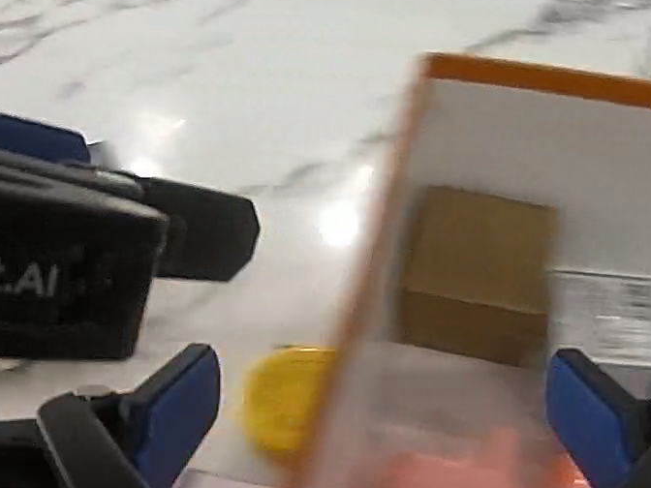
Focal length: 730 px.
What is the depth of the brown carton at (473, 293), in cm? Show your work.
Actual size ≈ 6.9 cm
Opposite edges: (463, 355), (491, 195)
Apparent size = √((491 - 463)² + (355 - 195)²) = 162 px
Distance = focal length × actual size / apparent size = 730 × 6.9 / 162 = 31.1 cm
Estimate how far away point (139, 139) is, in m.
0.415
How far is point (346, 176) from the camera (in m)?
0.390
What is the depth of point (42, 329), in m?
0.079
